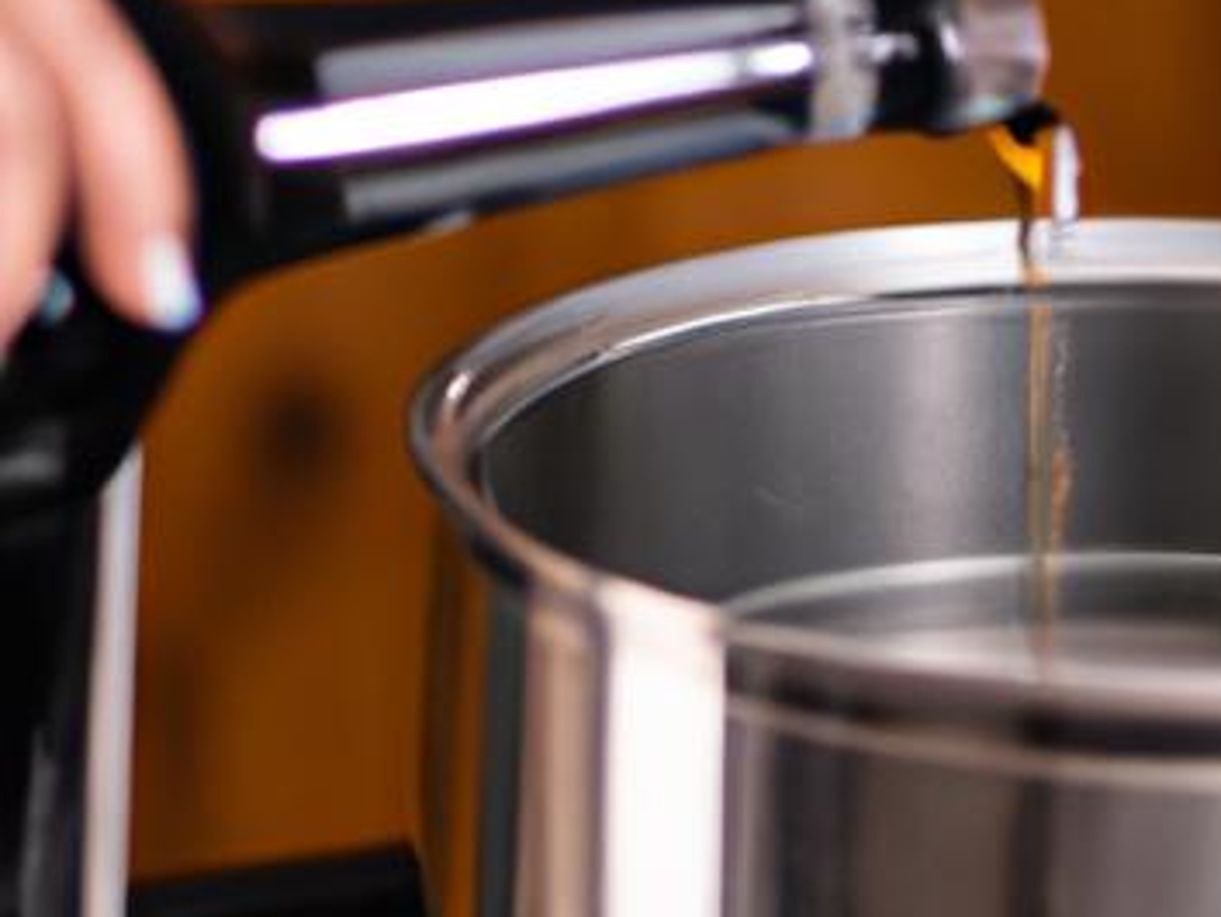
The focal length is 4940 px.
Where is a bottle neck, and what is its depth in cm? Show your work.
Pixel: (496, 105)
Opposite edges: (233, 140), (863, 36)
Size in pixels = √((863 − 233)² + (140 − 36)²) = 639 px
Physical size ≈ 8.0 cm
Distance = focal length × physical size / size in pixels = 4940 × 8.0 / 639 = 61.8 cm
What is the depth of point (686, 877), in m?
0.59
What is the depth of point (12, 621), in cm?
63.2
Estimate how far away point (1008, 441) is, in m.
0.75
